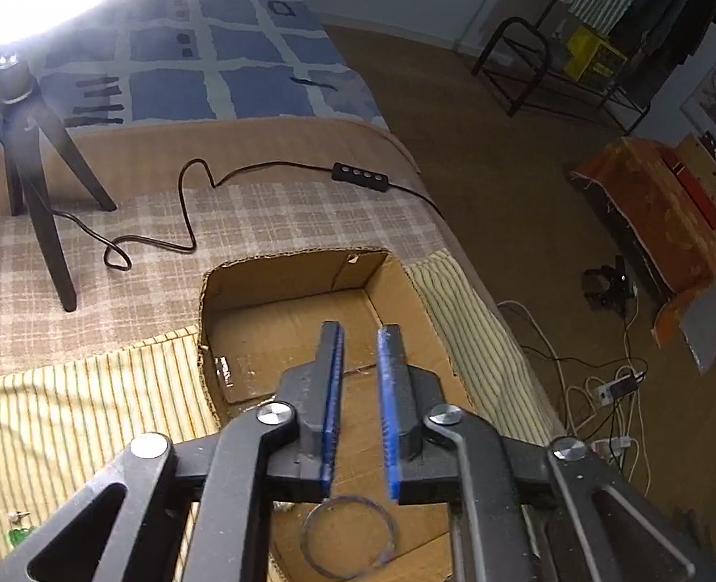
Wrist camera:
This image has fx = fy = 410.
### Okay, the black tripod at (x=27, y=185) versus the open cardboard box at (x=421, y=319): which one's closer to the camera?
The black tripod

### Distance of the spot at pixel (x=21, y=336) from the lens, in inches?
~9.6 inches

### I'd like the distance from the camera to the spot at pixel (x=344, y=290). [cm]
~37.9 centimetres

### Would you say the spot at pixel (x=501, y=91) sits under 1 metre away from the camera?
No

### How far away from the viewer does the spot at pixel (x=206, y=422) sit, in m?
~0.281 metres

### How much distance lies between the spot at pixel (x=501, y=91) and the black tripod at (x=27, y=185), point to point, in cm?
~190.3 centimetres

